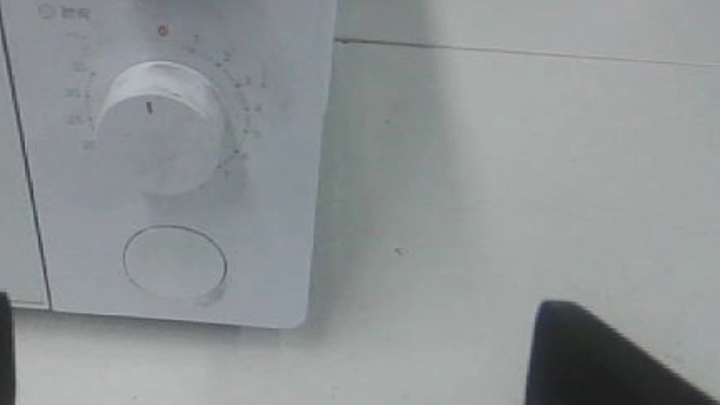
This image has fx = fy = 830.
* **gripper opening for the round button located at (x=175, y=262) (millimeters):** 35
